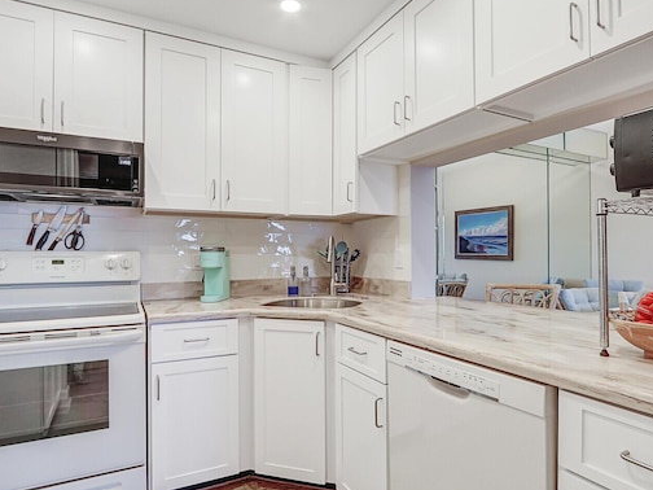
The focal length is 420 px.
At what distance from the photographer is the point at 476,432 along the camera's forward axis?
1.20 meters

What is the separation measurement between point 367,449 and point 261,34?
2205mm

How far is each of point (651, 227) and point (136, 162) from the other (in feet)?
13.1

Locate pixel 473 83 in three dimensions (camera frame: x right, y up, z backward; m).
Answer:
(0.56, 0.62, -1.61)

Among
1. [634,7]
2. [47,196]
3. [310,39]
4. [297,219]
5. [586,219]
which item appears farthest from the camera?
[586,219]

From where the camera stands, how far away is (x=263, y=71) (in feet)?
8.32

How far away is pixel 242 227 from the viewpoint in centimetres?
277

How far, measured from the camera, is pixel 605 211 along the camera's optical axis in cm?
110

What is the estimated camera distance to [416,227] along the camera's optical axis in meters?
2.54

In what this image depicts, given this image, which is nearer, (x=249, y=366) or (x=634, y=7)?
(x=634, y=7)

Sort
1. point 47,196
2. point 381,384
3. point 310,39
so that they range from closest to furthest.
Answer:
point 381,384
point 47,196
point 310,39

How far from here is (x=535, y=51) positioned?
1.37 meters

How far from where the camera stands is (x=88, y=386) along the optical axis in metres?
1.81

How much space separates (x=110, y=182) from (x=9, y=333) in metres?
0.78

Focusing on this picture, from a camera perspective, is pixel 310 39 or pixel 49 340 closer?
pixel 49 340

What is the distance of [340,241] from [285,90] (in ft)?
3.55

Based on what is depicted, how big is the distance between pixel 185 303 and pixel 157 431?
2.19 ft

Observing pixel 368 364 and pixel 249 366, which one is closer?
pixel 368 364

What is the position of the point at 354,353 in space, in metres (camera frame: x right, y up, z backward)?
(0.12, -0.47, -1.86)

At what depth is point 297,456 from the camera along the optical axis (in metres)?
2.08

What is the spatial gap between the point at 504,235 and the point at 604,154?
1.31 metres

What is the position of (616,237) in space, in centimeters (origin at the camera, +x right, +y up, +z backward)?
(269, 7, -392)

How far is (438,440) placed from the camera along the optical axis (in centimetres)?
135
